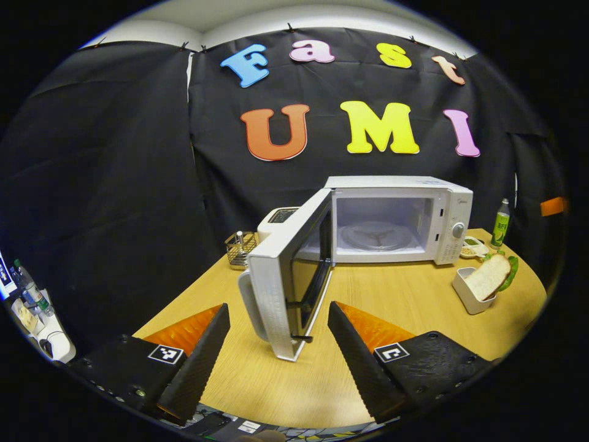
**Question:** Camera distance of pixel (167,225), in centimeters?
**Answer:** approximately 70.3 centimeters

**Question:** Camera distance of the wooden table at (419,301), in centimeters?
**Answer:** approximately 34.2 centimeters

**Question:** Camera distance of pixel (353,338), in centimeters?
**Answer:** approximately 9.2 centimeters

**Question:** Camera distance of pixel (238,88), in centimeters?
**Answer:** approximately 71.2 centimeters

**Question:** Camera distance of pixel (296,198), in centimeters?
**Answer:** approximately 84.6 centimeters

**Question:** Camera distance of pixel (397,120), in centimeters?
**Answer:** approximately 68.4 centimeters

